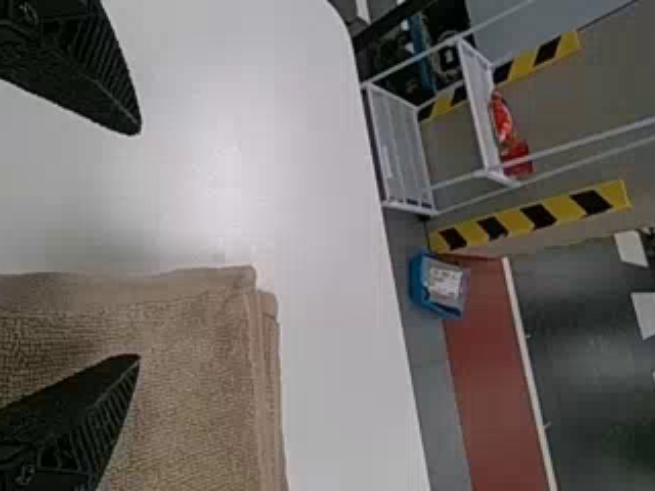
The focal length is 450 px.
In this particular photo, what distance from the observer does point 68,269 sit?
8.07 inches

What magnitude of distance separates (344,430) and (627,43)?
1.891m

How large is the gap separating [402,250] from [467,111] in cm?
70.5

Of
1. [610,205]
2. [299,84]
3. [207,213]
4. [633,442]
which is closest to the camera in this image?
[207,213]

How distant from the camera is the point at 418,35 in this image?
7.286ft

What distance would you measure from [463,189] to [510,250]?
64.6cm

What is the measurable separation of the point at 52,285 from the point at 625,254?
706.6cm

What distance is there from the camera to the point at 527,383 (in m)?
2.602

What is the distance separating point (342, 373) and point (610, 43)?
1.880m

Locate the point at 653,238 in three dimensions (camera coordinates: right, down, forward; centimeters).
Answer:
(586.1, -12.8, 805.2)

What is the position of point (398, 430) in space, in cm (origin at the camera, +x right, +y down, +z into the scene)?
(5.6, 14.7, 35.2)

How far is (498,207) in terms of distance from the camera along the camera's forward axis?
187.8 cm

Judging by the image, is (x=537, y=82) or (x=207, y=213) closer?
(x=207, y=213)

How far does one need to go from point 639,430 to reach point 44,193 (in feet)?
18.006

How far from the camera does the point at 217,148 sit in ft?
0.940

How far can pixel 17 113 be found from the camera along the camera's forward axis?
0.205m

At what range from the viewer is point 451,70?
209.3 cm

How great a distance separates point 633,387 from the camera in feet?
14.811

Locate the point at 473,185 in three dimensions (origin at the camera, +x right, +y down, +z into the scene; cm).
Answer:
(63.5, -26.3, 194.2)

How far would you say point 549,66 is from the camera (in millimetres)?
1790

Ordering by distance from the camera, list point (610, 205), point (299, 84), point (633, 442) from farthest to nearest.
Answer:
point (633, 442) > point (610, 205) > point (299, 84)

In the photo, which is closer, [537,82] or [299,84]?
[299,84]

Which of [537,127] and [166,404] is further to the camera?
[537,127]
